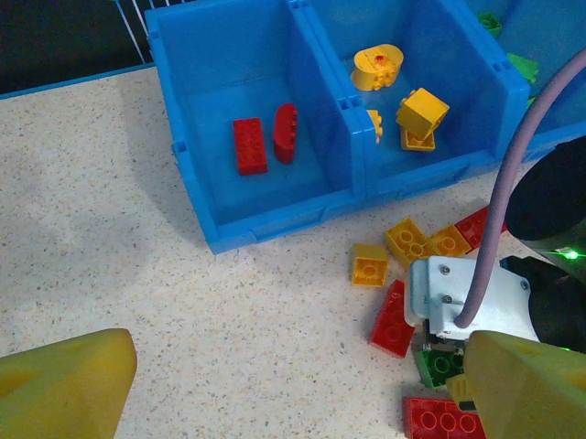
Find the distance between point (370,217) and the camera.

38.8 cm

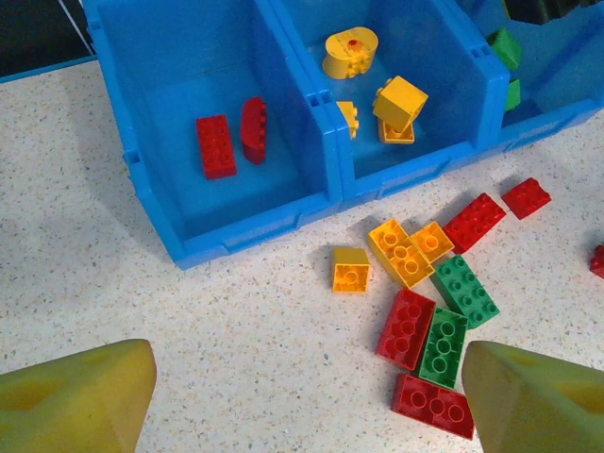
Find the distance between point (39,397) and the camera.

7.1 cm

